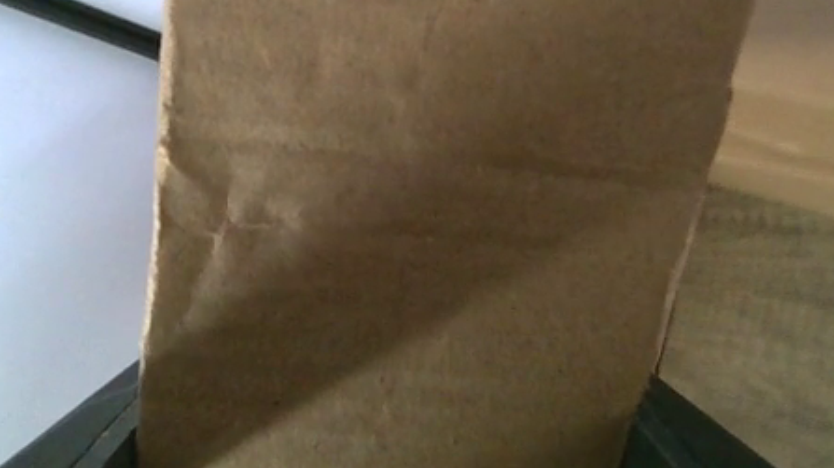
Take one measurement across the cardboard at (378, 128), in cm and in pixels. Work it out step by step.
Physical span: about 5.1 cm
Edges: (163, 115), (713, 150)
Apparent span = sqrt((713 - 163)^2 + (150 - 115)^2) = 551 px
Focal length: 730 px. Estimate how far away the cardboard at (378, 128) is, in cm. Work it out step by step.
Depth = focal length * physical span / apparent span = 730 * 5.1 / 551 = 6.8 cm
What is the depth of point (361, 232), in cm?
6.9
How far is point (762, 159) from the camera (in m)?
0.256
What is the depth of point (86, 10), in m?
0.819
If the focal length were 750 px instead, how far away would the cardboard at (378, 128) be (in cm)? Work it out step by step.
Depth = focal length * physical span / apparent span = 750 * 5.1 / 551 = 6.9 cm
